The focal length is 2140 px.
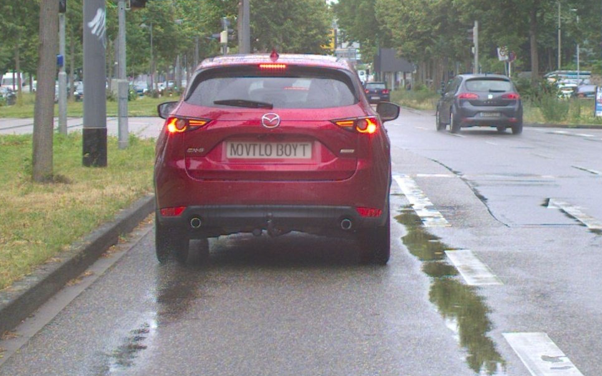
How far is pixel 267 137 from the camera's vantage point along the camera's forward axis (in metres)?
15.8

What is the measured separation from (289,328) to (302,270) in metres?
3.63

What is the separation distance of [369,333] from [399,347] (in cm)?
52

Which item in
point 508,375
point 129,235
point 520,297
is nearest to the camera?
point 508,375

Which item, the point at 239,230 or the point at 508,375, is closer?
the point at 508,375

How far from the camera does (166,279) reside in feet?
52.2

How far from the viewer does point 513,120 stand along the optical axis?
50.7 metres

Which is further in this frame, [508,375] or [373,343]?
[373,343]

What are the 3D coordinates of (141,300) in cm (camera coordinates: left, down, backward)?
(106, 74, -1426)

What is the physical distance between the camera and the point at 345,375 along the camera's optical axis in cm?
1068

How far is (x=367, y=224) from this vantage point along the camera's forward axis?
53.1 feet

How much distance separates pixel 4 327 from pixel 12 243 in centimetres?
492

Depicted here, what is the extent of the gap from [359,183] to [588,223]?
6490 millimetres

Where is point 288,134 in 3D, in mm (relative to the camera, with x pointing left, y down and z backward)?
(91, -390, -15835)

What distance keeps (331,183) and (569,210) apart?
8.37 metres

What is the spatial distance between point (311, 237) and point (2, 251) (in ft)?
7.54

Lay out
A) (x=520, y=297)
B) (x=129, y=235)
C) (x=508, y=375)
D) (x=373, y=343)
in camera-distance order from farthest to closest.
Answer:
1. (x=129, y=235)
2. (x=520, y=297)
3. (x=373, y=343)
4. (x=508, y=375)

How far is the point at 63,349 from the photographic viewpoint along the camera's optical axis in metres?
11.5

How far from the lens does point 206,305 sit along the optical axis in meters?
13.8

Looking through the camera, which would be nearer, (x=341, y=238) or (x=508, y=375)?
(x=508, y=375)

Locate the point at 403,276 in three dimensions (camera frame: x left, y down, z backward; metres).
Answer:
(-0.76, 0.65, -15.92)

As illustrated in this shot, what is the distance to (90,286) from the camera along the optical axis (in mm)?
15054

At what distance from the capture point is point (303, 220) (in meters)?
15.8
